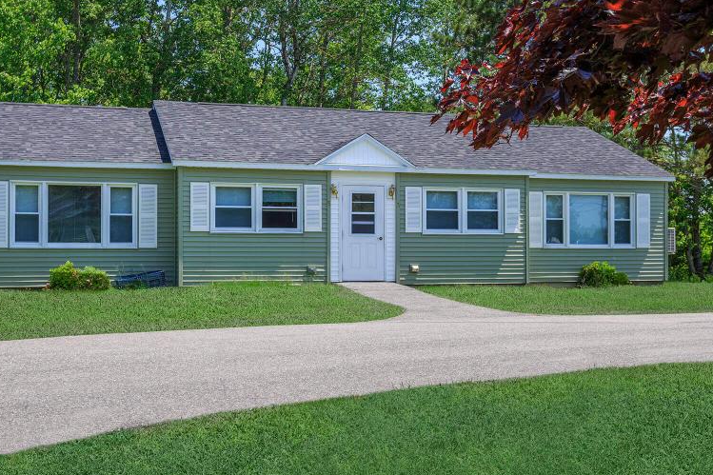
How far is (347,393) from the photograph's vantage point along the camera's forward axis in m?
6.50

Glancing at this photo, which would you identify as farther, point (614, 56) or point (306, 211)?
point (306, 211)

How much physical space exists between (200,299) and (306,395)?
7.65 metres

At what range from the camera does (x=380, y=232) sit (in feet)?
59.0

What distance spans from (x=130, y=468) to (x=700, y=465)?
3.25 metres

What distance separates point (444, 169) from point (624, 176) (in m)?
4.77

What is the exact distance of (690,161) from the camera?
82.0 feet

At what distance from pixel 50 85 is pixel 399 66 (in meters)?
12.4

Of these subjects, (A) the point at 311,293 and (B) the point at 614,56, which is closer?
(B) the point at 614,56

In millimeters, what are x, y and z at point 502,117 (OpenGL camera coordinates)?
(464, 382, -2545)

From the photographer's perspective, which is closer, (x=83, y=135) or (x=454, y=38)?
(x=83, y=135)

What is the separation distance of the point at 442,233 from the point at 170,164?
6.22m

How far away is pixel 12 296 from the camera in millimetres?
13950

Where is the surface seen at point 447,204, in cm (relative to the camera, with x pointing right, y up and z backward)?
(211, 77, -1844)

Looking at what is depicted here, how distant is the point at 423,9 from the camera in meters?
30.3

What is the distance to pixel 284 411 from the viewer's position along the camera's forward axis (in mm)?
5780

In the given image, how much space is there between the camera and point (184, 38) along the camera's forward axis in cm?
2752

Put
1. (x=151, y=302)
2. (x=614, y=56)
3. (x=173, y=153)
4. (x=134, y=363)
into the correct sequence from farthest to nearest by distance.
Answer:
1. (x=173, y=153)
2. (x=151, y=302)
3. (x=134, y=363)
4. (x=614, y=56)

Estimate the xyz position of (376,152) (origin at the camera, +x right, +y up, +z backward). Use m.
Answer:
(0.45, 1.89, -17.86)

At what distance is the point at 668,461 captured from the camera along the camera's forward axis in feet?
15.1

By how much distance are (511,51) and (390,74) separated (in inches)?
1094

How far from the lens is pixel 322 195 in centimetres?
1759

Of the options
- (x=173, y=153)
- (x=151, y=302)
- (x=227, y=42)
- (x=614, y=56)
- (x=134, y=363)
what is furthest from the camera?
(x=227, y=42)
